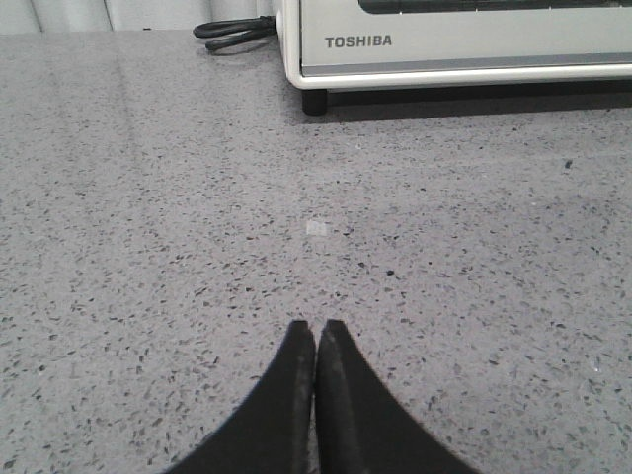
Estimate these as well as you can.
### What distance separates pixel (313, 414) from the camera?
around 98mm

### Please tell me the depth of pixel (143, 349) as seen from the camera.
around 174mm

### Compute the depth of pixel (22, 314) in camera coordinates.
around 191mm

